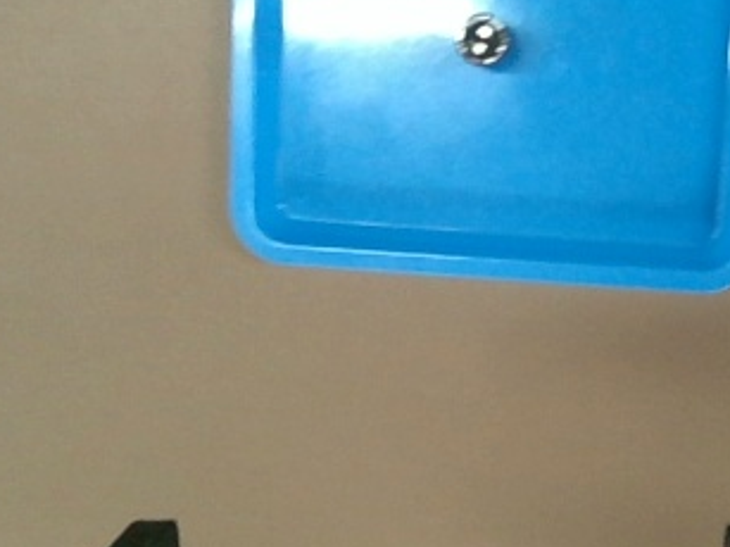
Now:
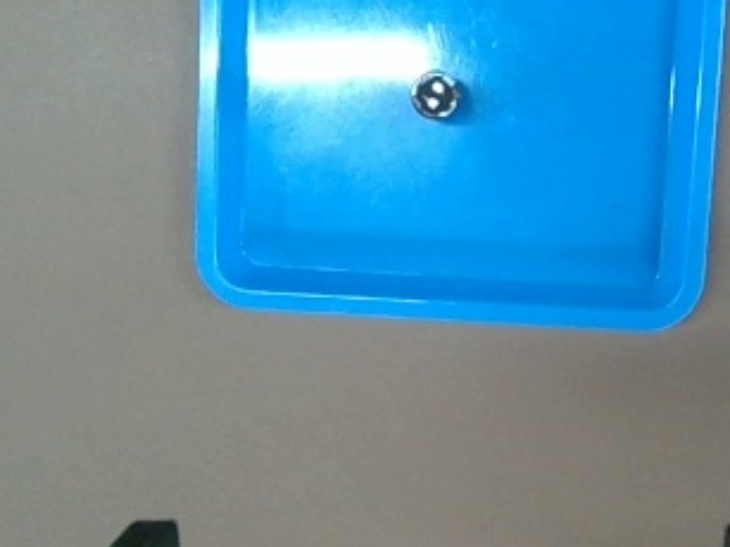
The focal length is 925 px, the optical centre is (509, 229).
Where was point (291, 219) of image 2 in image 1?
[329, 171]
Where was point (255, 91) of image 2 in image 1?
[292, 36]
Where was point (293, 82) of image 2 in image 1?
[331, 27]
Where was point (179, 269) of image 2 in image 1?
[214, 223]
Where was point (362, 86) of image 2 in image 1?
[404, 31]
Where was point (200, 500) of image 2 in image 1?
[232, 463]
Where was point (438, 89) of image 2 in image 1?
[485, 33]
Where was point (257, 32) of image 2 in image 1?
out of view
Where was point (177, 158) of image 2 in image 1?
[211, 106]
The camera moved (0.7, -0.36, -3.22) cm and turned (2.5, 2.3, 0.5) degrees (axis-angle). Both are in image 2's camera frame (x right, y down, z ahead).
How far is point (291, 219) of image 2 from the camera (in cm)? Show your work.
Match in image 1: (329, 171)
Lens distortion: small
Without the rotation = (329, 171) rotated by (-2.5, -2.3, -0.5) degrees = (290, 213)
Shift in y = 213 - 219 = -6 px, too small to triangulate
Estimated depth ≈ 62.7 cm
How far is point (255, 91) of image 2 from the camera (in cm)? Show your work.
Match in image 1: (292, 36)
Lens distortion: small
Without the rotation = (292, 36) rotated by (-2.5, -2.3, -0.5) degrees = (253, 78)
Shift in y = 78 - 91 = -13 px
Pixels from centre = 78 - 229 = -151 px
Depth = (focal length * move down - pixels from centre * move ahead) / shift = (925 * (-0.36) - (-151) * (-3.22)) / (-13) = (-333 - 486.22) / (-13) = -819.22 / (-13) = 63.0 cm
